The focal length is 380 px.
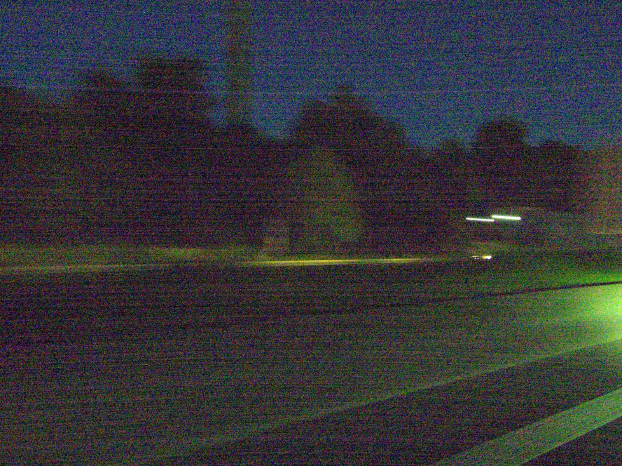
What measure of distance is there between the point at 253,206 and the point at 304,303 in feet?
84.6

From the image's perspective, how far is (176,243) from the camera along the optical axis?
24.1m

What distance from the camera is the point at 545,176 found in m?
51.1

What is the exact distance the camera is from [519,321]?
4.89 metres

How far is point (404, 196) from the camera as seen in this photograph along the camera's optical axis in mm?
35744

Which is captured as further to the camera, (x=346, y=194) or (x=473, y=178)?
(x=473, y=178)

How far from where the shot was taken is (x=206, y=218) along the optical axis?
25576 millimetres

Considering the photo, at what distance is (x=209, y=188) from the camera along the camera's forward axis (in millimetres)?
28472

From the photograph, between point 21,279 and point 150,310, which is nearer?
point 150,310

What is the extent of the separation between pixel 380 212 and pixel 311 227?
10261mm

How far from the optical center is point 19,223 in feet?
72.6

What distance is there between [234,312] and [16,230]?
23.2 metres

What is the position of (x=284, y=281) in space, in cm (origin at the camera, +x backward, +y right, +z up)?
(-370, -25, -45)

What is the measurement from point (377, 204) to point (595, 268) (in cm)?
2724

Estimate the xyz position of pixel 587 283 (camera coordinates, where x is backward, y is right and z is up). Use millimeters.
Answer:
(-6169, 4479, -787)

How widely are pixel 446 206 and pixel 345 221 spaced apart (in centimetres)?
1643

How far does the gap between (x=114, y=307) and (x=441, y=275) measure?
4.01 metres

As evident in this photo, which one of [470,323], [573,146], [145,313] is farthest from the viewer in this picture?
[573,146]

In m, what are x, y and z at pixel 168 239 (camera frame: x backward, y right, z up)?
(-24.55, -9.10, -0.38)

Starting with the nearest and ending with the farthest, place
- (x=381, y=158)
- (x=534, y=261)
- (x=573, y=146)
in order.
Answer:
(x=534, y=261), (x=381, y=158), (x=573, y=146)

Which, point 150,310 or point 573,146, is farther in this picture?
point 573,146

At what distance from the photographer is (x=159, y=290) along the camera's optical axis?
3.38 m

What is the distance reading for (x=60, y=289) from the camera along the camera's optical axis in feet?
10.3
